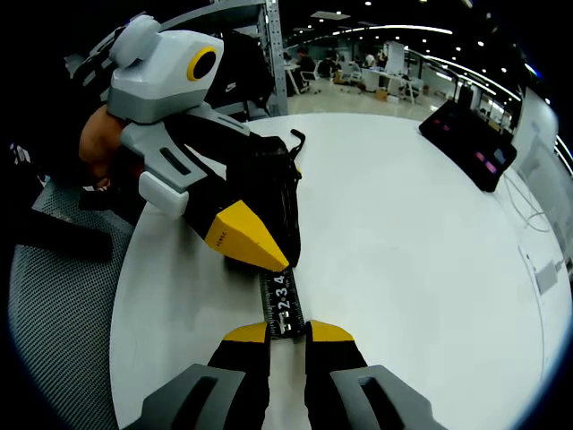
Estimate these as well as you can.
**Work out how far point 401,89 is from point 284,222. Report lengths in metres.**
Looks like 4.828 m.

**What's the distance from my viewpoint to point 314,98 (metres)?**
I'd say 2.836 m.

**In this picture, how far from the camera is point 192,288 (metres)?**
Maybe 0.155 m.

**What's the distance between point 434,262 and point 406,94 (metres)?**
roughly 4.835 m

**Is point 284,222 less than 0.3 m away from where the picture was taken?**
yes

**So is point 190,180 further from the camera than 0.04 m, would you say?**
yes

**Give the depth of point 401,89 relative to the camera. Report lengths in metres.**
Roughly 2.828 m.

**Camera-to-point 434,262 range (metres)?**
Maybe 0.143 m.

